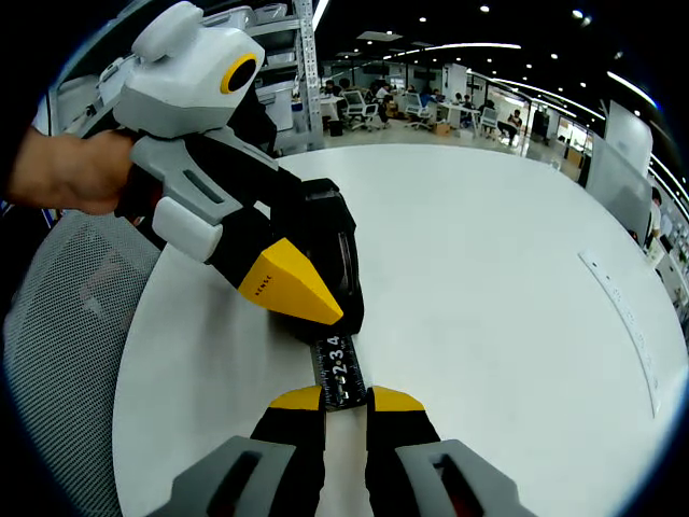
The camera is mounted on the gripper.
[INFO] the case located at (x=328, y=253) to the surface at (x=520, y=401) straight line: 165 millimeters
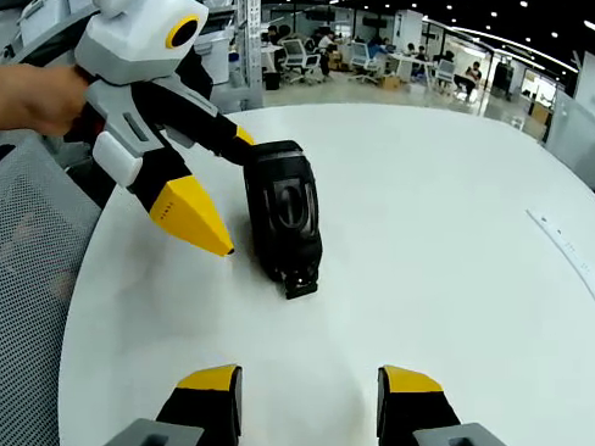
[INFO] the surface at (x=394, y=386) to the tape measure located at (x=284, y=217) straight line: 117 millimeters
